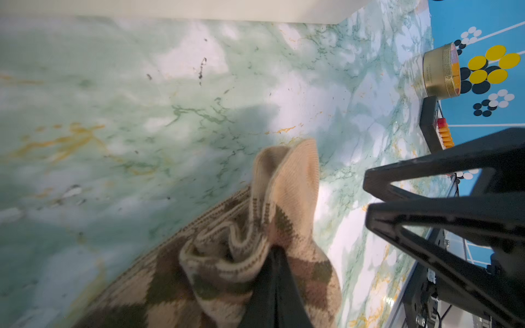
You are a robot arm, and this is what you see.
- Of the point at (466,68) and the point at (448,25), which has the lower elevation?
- The point at (448,25)
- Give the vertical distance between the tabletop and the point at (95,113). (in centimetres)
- 0.0 cm
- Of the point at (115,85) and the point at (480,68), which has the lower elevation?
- The point at (115,85)
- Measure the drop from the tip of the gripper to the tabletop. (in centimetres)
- 2.3 cm
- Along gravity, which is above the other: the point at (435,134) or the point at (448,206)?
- The point at (448,206)
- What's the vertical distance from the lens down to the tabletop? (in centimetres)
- 10.1 cm
